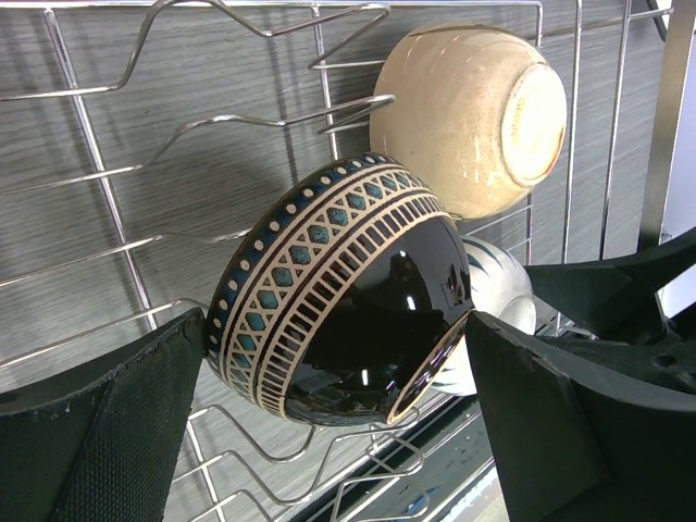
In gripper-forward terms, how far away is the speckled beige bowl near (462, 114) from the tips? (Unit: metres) Around 0.090 m forward.
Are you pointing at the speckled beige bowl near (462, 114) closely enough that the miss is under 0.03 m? No
